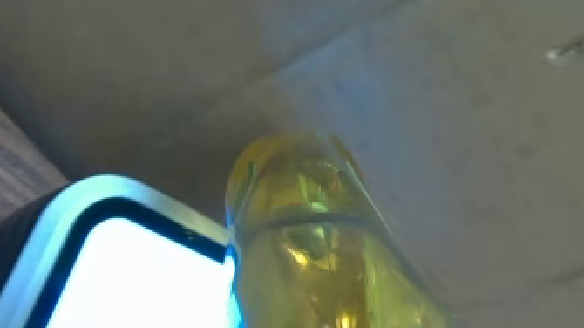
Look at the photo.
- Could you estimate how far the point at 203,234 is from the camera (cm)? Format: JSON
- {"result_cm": 19.2}
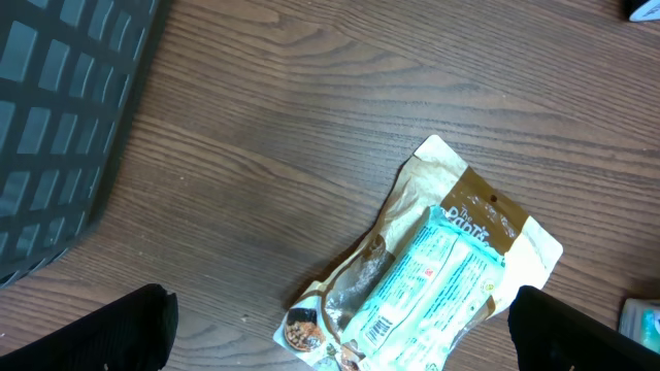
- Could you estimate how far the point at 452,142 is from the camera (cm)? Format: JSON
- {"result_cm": 29.9}
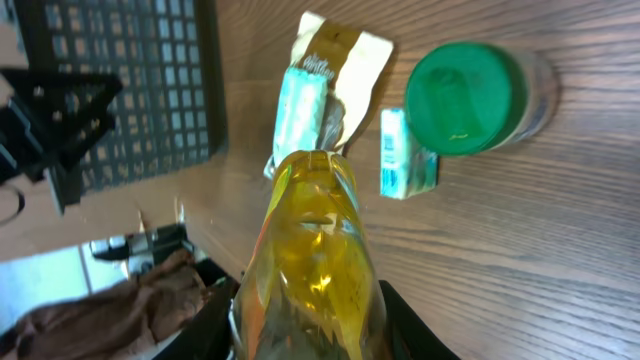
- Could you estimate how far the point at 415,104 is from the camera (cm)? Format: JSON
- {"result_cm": 20.8}
